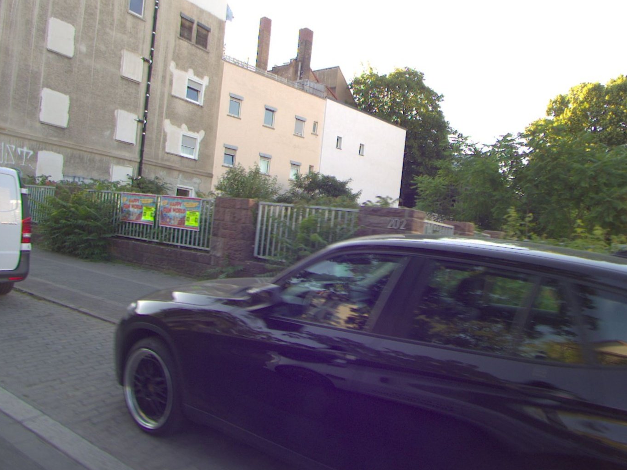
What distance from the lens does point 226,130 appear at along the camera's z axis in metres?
34.2

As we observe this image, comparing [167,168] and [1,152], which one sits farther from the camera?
[167,168]

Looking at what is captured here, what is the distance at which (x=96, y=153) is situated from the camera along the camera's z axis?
2716 centimetres

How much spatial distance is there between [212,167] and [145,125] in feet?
18.5

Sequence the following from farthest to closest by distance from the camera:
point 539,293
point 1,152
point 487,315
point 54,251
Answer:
point 1,152
point 54,251
point 487,315
point 539,293

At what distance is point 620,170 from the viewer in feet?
44.3

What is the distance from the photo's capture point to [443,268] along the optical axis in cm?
217

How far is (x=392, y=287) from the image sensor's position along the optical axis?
227cm

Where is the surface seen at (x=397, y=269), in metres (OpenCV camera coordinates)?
(0.43, 0.17, 2.29)

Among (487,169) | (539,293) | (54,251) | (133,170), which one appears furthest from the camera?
(133,170)

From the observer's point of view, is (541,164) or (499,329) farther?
(541,164)

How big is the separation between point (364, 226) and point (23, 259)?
4998 millimetres

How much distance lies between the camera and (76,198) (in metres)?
12.1

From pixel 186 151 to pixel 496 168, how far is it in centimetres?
2306

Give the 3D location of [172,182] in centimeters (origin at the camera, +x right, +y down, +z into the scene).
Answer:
(-938, -340, 3123)

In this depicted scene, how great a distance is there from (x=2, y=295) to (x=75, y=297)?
92 centimetres

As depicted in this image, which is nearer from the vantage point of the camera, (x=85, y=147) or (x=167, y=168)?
(x=85, y=147)

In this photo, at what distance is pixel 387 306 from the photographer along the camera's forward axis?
3810mm

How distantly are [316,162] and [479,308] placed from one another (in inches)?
1461

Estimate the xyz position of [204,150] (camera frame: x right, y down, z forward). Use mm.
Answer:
(-7652, -5771, 33032)

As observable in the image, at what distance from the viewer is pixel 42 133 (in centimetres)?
2509

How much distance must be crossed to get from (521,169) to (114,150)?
76.1ft

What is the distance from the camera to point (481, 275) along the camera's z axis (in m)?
2.09
